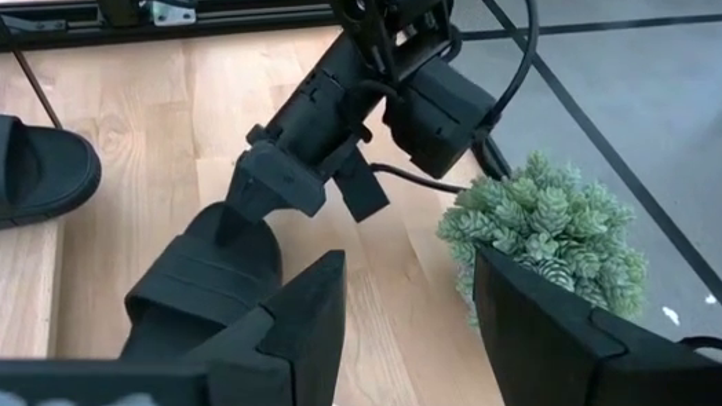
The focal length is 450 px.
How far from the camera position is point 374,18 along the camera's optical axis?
260mm

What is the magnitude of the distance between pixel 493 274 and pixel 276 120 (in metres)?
0.24

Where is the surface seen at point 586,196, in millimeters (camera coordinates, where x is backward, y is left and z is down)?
(-315, -162, -5)

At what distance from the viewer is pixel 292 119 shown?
294mm

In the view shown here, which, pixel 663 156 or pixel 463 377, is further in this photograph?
pixel 663 156

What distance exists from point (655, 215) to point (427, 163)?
1705 millimetres

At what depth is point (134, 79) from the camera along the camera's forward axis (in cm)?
52.2

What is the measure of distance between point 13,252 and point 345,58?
291 millimetres

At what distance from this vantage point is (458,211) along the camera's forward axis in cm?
34.5

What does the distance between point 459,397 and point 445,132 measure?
0.711 ft

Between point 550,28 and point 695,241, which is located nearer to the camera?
point 695,241

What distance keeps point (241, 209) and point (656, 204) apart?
5.977 feet

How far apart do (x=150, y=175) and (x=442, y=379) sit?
337 mm

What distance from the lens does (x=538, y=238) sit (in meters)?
0.30

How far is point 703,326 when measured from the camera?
1.38 m

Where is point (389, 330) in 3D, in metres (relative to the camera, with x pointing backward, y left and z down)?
(-0.385, -0.024, 0.110)

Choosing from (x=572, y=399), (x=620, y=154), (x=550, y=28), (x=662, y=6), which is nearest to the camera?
(x=572, y=399)

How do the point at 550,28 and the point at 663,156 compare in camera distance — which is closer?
the point at 663,156

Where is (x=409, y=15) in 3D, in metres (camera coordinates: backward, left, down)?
(-0.268, -0.030, -0.114)

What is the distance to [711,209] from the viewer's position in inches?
66.31

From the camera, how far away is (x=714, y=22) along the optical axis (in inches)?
102.01

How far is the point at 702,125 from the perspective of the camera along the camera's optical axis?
1993 millimetres

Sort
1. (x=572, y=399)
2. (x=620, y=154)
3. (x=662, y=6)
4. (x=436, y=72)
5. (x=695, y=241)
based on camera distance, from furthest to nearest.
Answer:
1. (x=662, y=6)
2. (x=620, y=154)
3. (x=695, y=241)
4. (x=436, y=72)
5. (x=572, y=399)
